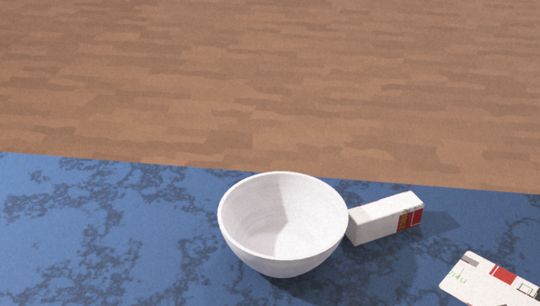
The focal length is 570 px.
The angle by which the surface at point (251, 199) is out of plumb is 25°.
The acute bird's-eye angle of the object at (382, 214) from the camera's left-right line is 24°.
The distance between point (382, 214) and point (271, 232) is 4 inches.
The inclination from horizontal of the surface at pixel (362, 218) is 1°.
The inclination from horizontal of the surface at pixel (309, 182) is 80°.
